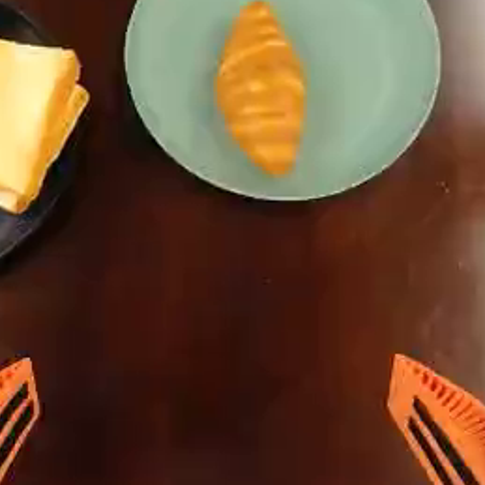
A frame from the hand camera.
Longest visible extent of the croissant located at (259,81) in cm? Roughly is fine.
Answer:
Roughly 13 cm.
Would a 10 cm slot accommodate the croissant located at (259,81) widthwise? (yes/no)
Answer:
yes
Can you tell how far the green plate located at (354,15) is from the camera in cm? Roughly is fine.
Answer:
Around 38 cm.
